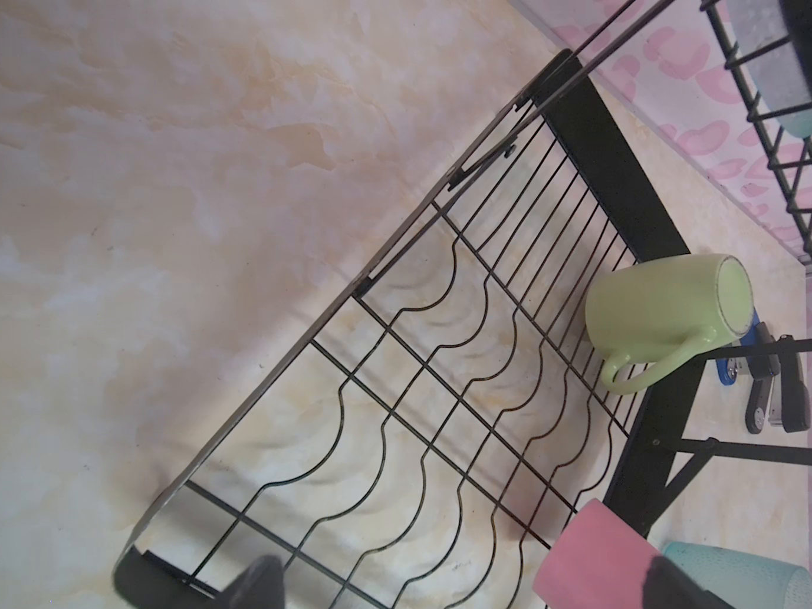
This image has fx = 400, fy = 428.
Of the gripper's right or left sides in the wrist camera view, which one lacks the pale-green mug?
left
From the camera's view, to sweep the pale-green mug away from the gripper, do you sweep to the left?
no
